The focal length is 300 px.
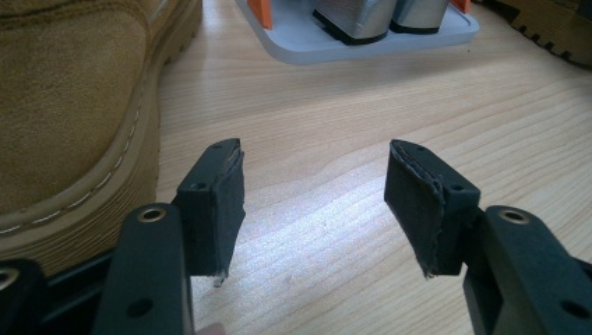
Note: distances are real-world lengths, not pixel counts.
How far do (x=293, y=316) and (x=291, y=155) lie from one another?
0.088 m

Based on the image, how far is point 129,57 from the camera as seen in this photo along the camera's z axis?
3.98 inches

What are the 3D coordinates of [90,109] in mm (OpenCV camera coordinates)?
(-61, -17, 89)

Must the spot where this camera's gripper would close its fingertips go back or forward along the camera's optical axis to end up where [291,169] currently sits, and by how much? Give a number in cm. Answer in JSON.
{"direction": "forward", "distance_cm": 7.0}

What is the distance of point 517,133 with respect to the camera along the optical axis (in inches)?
9.59

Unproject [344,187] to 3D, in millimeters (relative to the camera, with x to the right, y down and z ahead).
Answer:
(28, 12, 178)

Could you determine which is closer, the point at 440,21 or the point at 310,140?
the point at 310,140

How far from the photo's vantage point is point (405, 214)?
95mm

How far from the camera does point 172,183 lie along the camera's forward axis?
157 mm

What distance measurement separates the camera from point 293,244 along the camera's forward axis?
0.153 meters

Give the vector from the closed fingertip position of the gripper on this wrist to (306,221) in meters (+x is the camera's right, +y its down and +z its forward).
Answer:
(0.001, 0.033, 0.053)

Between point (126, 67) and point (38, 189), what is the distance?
0.046 meters

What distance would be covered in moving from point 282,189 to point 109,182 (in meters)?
0.087

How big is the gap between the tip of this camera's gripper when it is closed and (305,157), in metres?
0.077

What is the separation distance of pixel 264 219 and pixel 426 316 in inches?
3.62

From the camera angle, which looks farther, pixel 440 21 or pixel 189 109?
pixel 440 21

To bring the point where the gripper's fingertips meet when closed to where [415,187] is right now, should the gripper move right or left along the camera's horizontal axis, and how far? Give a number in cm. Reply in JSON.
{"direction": "right", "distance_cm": 3.1}

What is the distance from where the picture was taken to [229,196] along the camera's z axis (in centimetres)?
8.8

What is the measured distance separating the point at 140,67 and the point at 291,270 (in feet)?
0.358

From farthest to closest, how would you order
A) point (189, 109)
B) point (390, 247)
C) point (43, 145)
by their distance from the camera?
point (189, 109) > point (390, 247) > point (43, 145)

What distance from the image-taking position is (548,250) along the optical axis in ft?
0.199

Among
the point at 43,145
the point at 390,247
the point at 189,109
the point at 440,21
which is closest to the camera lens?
the point at 43,145

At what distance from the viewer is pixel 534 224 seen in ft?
0.225

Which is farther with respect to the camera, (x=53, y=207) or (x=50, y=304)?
(x=53, y=207)

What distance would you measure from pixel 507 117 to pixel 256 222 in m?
0.233

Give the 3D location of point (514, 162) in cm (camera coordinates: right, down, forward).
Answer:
(16.2, -0.4, 22.2)

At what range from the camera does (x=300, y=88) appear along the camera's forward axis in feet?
0.718
